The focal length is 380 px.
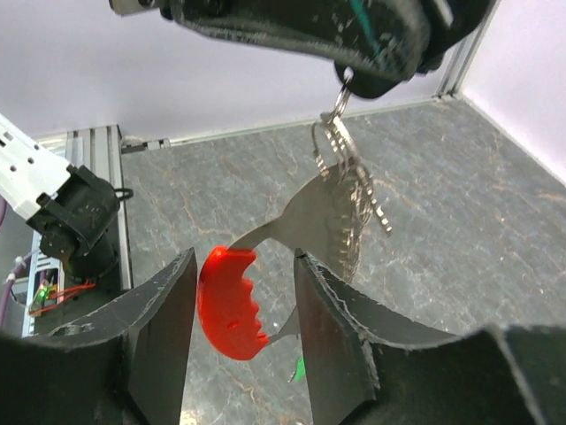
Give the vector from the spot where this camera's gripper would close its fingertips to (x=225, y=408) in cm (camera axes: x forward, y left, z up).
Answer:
(24.5, 4.6, -18.8)

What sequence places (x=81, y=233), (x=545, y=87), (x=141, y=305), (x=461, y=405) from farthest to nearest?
(x=545, y=87)
(x=81, y=233)
(x=141, y=305)
(x=461, y=405)

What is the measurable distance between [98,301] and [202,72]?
1.427 feet

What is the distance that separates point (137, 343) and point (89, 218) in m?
0.366

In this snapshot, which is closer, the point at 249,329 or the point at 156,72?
the point at 249,329

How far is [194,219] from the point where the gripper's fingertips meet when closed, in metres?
0.428

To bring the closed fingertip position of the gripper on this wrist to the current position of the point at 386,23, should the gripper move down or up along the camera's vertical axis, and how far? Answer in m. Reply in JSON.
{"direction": "up", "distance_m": 0.062}

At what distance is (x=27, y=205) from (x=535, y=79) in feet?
2.689

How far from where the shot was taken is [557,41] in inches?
26.45

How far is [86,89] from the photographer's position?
626mm

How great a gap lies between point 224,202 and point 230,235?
0.065 m

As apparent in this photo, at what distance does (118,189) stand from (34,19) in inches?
10.91

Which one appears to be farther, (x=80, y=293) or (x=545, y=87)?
(x=545, y=87)

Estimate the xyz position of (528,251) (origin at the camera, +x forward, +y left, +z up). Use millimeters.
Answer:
(571, -346, -56)

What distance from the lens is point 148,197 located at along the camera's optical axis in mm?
579

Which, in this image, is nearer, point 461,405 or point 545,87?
point 461,405

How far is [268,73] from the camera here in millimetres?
724

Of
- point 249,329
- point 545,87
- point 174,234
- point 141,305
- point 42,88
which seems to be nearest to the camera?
point 141,305

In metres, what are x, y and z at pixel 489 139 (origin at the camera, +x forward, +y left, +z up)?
(0.747, -0.382, 0.136)

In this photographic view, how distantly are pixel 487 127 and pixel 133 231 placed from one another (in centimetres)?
68.2

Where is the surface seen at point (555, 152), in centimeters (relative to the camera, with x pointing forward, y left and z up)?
(70.7, -47.3, 10.4)

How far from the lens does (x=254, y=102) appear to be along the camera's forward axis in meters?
0.761

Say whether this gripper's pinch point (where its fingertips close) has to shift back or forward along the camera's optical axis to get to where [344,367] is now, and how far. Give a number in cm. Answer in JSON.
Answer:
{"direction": "back", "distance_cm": 7.6}

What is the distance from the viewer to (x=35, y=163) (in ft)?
1.192

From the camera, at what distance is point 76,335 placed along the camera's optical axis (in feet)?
0.216

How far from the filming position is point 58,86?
606mm

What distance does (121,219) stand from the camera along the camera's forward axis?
1.776 ft
